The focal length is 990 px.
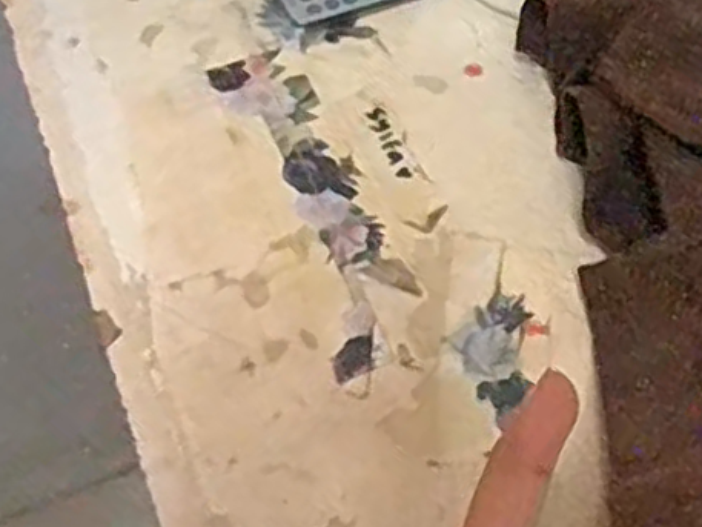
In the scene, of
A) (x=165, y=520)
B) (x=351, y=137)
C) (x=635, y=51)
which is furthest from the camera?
(x=351, y=137)

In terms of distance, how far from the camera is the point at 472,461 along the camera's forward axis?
0.39 m

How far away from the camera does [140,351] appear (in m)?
0.42

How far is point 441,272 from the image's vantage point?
0.43 metres

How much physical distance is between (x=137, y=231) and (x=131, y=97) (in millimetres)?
77

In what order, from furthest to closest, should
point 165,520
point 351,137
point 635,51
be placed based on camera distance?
point 351,137, point 635,51, point 165,520

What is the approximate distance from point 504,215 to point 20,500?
0.84 m

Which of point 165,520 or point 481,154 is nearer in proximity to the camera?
point 165,520

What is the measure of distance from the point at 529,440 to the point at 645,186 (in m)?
0.21

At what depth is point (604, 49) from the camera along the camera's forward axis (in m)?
0.43

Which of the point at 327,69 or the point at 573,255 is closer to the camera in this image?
the point at 573,255

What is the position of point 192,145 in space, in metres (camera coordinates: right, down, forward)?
(-0.074, -0.056, 0.473)

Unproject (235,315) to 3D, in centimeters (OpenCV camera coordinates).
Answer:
(-4.8, 2.2, 42.3)

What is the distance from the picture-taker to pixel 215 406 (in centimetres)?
40.5

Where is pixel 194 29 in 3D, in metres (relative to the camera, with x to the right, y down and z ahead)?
(-0.080, -0.119, 0.510)

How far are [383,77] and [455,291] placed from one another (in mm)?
124

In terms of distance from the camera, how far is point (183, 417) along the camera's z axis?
402 millimetres

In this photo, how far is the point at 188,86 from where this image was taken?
49.1 cm

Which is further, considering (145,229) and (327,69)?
(327,69)

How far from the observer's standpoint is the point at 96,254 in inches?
17.48

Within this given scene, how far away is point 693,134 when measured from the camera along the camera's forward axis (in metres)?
0.41

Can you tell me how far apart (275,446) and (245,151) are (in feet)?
0.47

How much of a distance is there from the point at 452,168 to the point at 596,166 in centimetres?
7.2
